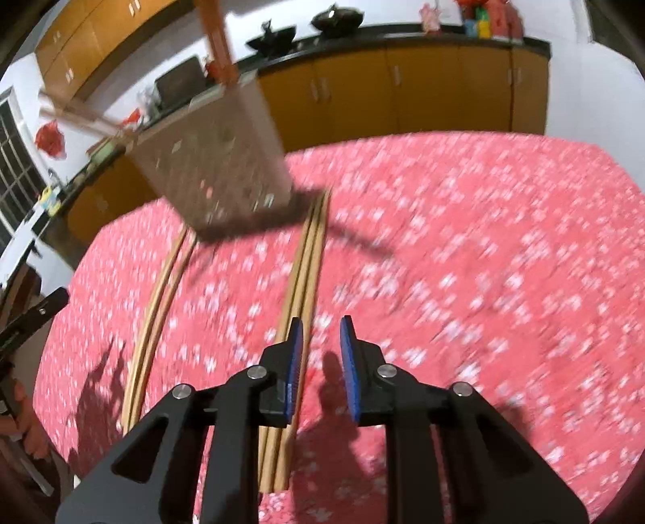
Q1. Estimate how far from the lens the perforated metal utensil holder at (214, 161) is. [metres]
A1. about 0.188 m

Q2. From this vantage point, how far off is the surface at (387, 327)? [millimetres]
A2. about 155 mm

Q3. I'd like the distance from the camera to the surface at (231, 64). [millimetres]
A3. about 122 mm

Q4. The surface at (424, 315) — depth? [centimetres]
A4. about 15.3 cm

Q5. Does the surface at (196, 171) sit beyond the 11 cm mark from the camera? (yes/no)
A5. yes

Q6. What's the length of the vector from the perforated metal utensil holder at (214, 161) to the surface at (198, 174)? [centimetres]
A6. about 2.3 cm

